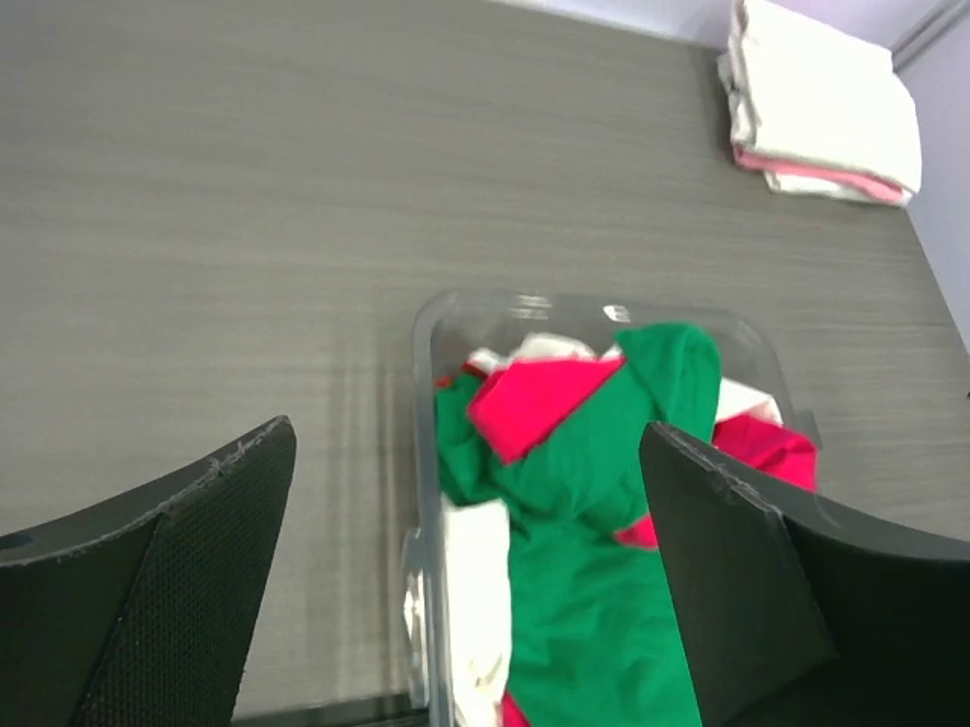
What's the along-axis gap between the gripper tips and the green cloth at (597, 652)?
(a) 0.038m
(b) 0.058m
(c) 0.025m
(c) 0.025m
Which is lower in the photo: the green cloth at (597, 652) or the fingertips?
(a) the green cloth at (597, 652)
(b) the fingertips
(a) the green cloth at (597, 652)
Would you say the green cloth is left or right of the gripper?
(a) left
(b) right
(b) right
